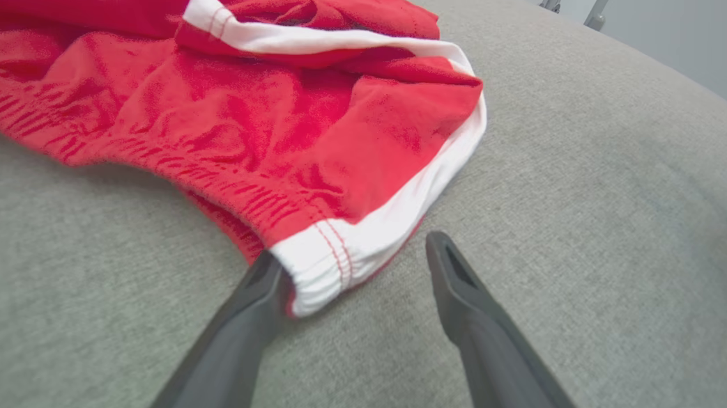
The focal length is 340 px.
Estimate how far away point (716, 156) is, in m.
0.236
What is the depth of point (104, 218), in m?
0.111
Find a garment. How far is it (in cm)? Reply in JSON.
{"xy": [286, 96], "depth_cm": 15.5}
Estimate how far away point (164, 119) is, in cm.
12.3
